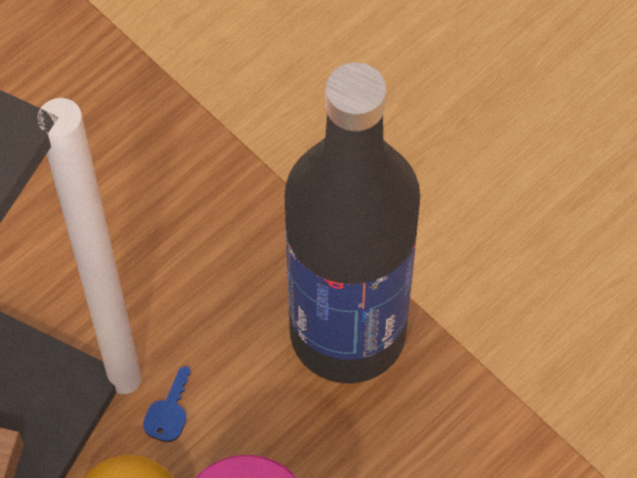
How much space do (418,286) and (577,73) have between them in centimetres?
34.0

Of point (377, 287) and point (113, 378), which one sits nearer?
point (377, 287)

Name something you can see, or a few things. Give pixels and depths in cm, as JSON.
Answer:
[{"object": "bottle", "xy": [350, 237], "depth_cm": 100.5}]

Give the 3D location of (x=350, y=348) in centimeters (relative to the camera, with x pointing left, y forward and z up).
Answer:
(-2.0, 112.8, -6.7)

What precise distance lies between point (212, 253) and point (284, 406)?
0.389 feet

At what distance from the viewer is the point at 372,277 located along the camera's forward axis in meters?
1.043

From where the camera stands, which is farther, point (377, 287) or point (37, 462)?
point (37, 462)

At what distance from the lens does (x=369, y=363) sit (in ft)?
3.796

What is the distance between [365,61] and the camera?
7.211ft

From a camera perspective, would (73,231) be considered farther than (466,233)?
No

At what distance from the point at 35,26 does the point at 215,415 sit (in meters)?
0.322

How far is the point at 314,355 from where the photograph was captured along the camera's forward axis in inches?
45.54

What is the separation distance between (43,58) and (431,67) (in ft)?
3.165

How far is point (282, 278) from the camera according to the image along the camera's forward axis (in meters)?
1.214

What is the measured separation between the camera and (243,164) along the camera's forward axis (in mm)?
1252

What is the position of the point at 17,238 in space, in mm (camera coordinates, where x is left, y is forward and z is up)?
(200, 1227, 0)

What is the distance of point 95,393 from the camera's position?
1164mm

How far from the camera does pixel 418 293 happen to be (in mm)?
2063
